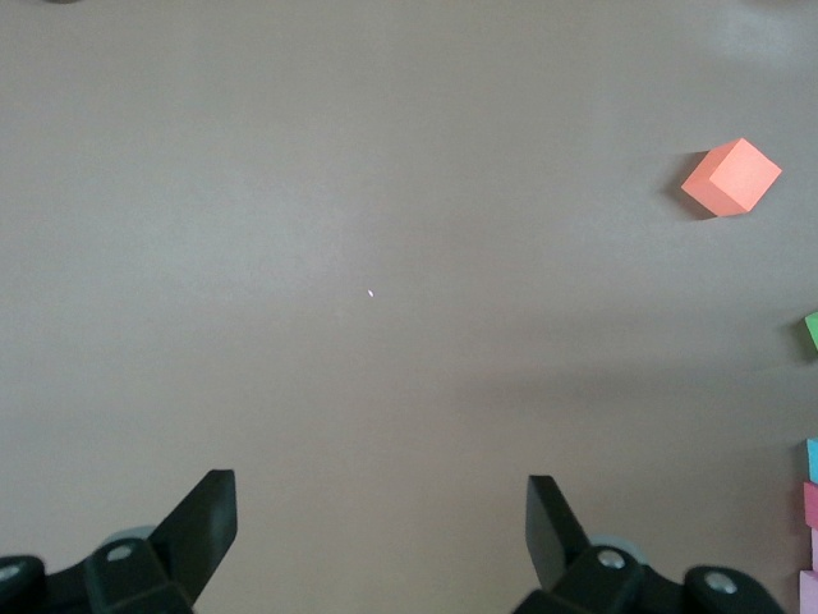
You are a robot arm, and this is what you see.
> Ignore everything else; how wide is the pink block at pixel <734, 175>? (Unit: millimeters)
78 mm.
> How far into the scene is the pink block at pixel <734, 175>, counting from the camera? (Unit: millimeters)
566 mm.
